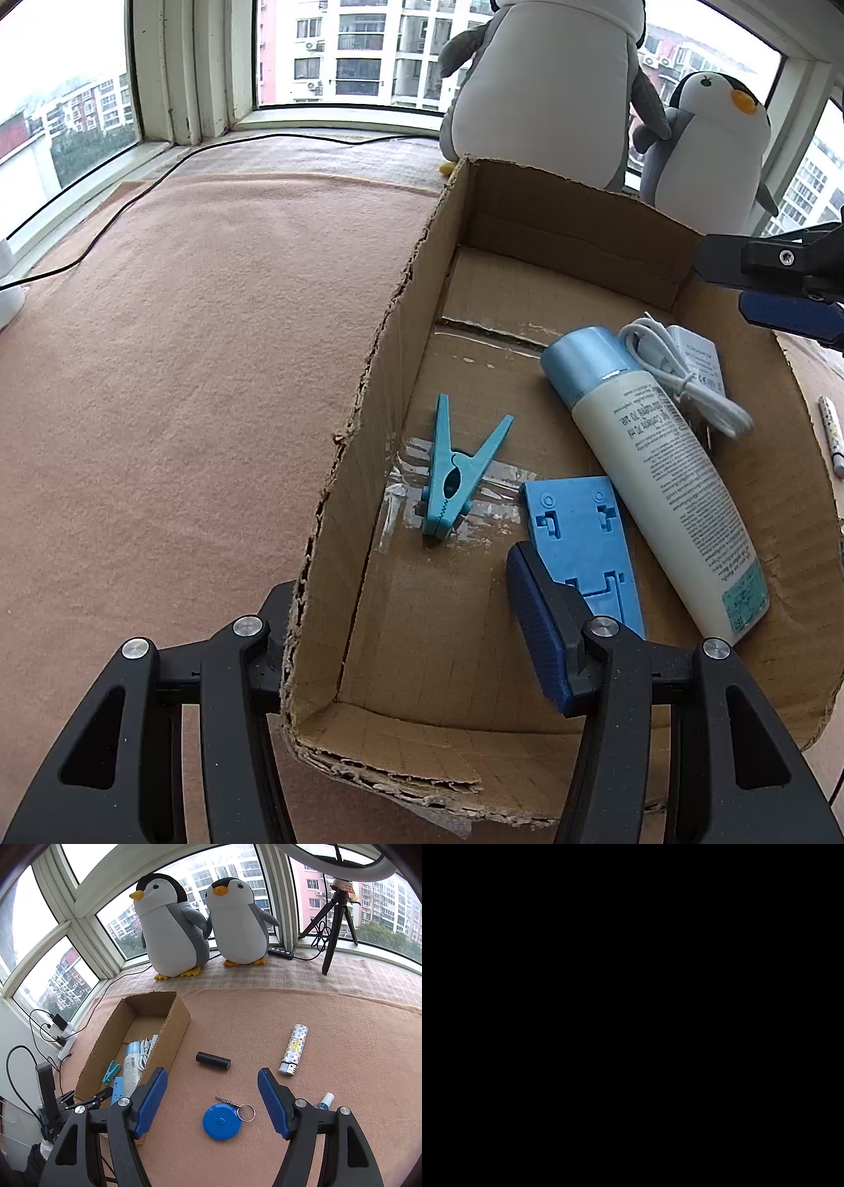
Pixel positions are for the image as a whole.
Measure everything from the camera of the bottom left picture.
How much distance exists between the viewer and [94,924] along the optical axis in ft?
1.460

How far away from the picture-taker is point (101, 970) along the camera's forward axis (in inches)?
23.43

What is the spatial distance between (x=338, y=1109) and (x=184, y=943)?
40.5 cm

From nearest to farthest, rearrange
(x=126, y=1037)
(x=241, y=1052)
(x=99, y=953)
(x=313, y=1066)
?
1. (x=313, y=1066)
2. (x=241, y=1052)
3. (x=126, y=1037)
4. (x=99, y=953)

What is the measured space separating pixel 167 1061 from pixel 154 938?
30.2 cm

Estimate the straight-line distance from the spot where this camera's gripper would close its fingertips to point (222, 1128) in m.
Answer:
0.101

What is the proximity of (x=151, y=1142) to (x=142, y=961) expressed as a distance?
0.614m

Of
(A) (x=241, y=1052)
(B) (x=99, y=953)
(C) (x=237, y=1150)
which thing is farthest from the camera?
(B) (x=99, y=953)

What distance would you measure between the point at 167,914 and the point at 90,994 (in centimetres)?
54.0

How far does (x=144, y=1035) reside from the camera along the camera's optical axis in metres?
0.323

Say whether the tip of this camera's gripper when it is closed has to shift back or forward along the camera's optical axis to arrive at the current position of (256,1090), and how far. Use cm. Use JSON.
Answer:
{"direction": "forward", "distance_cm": 7.4}

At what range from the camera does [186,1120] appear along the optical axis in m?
0.204

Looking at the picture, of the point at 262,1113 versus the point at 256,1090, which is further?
the point at 256,1090

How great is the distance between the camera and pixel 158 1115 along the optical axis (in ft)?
0.723

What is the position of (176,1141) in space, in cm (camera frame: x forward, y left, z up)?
(18.9, 5.1, -16.3)

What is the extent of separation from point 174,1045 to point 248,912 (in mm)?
295

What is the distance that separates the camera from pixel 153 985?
0.453 metres

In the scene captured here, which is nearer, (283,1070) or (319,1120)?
(319,1120)

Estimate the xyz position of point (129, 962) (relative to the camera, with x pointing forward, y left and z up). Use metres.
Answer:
(0.621, 0.368, 0.286)

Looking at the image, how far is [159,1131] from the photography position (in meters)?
0.202

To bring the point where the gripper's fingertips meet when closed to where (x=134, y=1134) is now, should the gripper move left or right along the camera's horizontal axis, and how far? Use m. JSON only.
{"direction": "left", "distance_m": 0.037}

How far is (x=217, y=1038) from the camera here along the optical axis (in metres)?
0.271

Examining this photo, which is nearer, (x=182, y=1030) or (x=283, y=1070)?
(x=283, y=1070)

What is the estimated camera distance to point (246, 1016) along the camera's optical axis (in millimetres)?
278

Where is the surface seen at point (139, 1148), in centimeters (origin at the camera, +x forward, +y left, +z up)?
(19.0, 11.7, -19.6)

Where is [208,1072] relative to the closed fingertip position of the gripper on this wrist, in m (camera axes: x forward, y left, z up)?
(0.112, 0.007, -0.032)

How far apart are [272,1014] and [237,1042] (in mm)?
77
